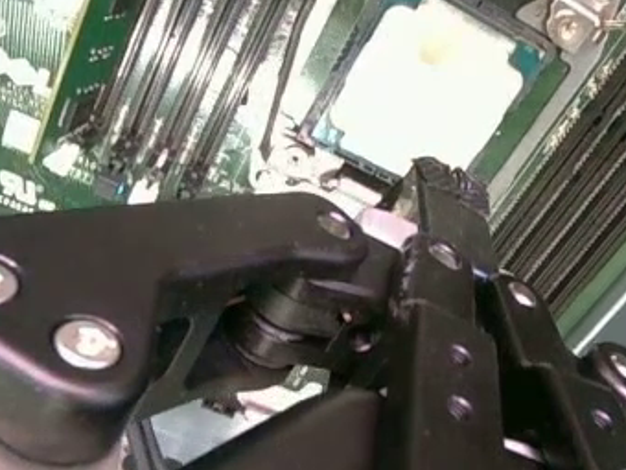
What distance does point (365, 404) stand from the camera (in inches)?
3.30

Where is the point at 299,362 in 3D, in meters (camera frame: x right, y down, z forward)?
(-0.002, 0.019, 0.111)

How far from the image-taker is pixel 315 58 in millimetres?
202

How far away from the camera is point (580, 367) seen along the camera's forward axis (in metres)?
0.117

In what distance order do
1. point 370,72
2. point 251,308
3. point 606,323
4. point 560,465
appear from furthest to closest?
point 606,323
point 370,72
point 251,308
point 560,465

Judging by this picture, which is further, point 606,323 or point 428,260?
point 606,323

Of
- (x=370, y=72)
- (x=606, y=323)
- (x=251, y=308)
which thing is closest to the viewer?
(x=251, y=308)

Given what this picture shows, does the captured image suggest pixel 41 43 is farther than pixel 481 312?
Yes

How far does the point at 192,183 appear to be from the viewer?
0.728 feet

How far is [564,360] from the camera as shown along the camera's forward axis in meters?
0.111

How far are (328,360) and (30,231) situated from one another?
0.163 feet

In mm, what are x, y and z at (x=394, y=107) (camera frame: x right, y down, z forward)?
(23, -35, 201)

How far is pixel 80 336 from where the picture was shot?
7.1cm

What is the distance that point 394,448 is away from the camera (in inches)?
2.87

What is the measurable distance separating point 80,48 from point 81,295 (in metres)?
0.115

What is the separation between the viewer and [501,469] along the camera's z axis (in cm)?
7.5

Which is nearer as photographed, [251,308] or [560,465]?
[560,465]

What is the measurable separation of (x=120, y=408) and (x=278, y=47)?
14.9cm

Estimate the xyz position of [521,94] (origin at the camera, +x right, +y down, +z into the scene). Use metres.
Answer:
(0.059, -0.039, 0.201)

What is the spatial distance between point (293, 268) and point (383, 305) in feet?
0.055

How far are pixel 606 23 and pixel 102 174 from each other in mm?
143

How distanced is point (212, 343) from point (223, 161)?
0.121 metres

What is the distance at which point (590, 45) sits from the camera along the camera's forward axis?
19.4cm
